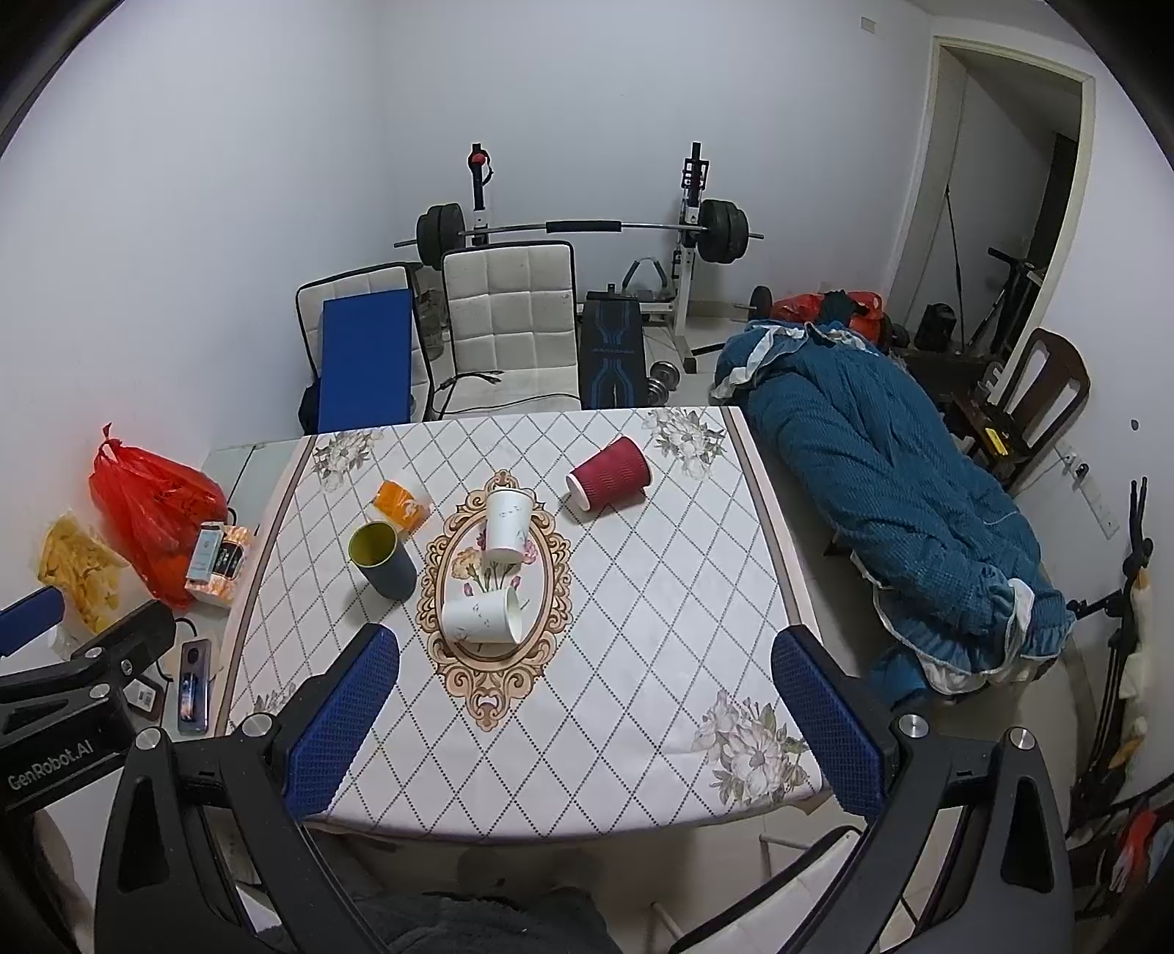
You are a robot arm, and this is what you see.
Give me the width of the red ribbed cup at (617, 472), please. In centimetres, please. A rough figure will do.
7
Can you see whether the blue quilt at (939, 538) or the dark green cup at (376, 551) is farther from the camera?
blue quilt
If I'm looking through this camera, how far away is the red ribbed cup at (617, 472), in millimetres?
659
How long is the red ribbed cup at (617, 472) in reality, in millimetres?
123
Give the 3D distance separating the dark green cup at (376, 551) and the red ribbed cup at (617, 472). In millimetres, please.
360
